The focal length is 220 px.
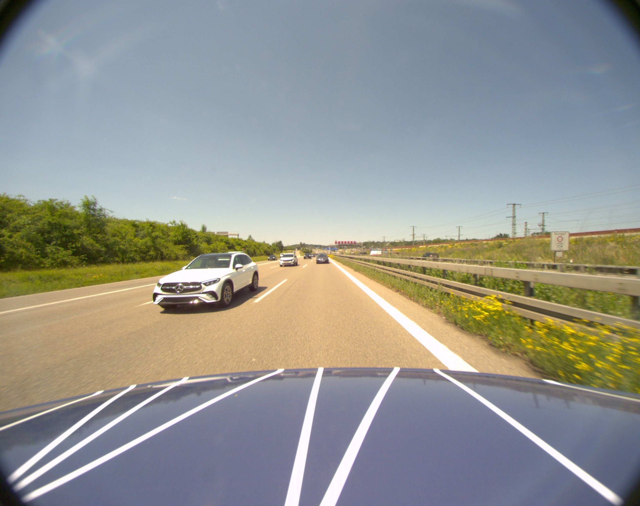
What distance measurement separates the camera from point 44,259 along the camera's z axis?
1759 cm

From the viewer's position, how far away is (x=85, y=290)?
12.5 meters

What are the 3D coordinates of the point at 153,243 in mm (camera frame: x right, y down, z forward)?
(-20766, -1479, 27777)

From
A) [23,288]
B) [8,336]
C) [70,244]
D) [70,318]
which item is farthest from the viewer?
[70,244]

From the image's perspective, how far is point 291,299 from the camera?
8.15m

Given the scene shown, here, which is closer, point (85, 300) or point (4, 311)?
point (4, 311)

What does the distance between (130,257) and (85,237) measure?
13.0 ft

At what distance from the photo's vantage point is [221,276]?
6.81 meters

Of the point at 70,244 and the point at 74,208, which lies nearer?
the point at 70,244

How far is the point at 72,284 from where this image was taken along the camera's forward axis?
549 inches

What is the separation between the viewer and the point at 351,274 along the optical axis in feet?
52.6

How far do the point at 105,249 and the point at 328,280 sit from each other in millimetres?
23956

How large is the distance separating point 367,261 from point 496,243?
124 ft

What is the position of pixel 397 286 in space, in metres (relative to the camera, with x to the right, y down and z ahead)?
(2.78, 1.15, 8.24)

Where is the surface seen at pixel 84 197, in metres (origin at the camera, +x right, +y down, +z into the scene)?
(-23.81, -5.84, 22.59)

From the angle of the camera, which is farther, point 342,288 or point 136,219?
point 136,219

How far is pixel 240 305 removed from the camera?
748 cm

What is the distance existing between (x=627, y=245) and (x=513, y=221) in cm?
3628

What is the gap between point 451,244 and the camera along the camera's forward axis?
56.4m

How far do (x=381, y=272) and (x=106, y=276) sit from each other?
2131 centimetres

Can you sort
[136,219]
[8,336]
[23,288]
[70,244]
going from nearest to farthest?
[8,336], [23,288], [70,244], [136,219]

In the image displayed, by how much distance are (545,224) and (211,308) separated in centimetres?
10606

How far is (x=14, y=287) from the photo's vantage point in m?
12.3
